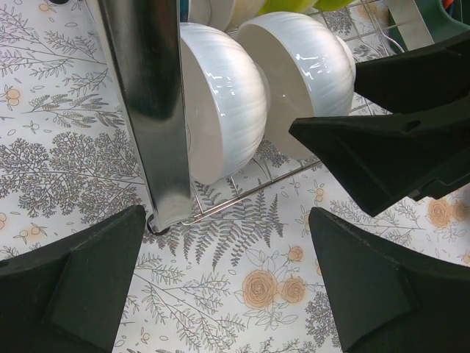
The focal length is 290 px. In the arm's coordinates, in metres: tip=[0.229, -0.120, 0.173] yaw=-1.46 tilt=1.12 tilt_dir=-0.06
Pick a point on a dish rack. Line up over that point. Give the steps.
Dish rack: at (178, 198)
Going straight down, the gripper lands at: (177, 227)
Error right in the picture ≈ -0.024 m
Error up in the picture ≈ 0.007 m
Picture right, in the arm's axes = (cos(yaw), sin(yaw)) = (cos(-1.46), sin(-1.46)) = (0.111, -0.994)
Picture up, in the arm's axes = (-sin(yaw), cos(yaw)) = (0.994, 0.111)
Move = error right × picture right + error up × picture up = -0.024 × (0.111, -0.994) + 0.007 × (0.994, 0.111) = (0.004, 0.025) m
Target = tip + move = (0.229, -0.120) + (0.004, 0.025) = (0.233, -0.095) m
Length of the move = √(0.004² + 0.025²) = 0.025 m
Lined up before the move (within 0.02 m)? 0.025 ≥ 0.02, so no
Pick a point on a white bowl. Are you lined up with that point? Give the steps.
White bowl: at (225, 108)
Going straight down, the gripper lands at: (177, 227)
Error right in the picture ≈ 0.001 m
Error up in the picture ≈ 0.062 m
Picture right, in the arm's axes = (cos(yaw), sin(yaw)) = (cos(-1.46), sin(-1.46)) = (0.111, -0.994)
Picture up, in the arm's axes = (-sin(yaw), cos(yaw)) = (0.994, 0.111)
Move = error right × picture right + error up × picture up = 0.001 × (0.111, -0.994) + 0.062 × (0.994, 0.111) = (0.062, 0.006) m
Target = tip + move = (0.229, -0.120) + (0.062, 0.006) = (0.291, -0.114) m
Length of the move = √(0.062² + 0.006²) = 0.062 m
Lined up (within 0.02 m)? 0.062 ≥ 0.02, so no
